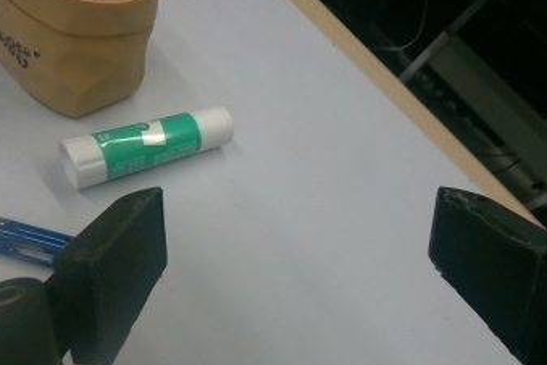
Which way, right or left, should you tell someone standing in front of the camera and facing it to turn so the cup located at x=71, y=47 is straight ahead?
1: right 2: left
1
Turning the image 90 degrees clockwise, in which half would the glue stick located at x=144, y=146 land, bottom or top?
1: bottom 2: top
2
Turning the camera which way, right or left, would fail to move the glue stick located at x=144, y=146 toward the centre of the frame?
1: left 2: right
2
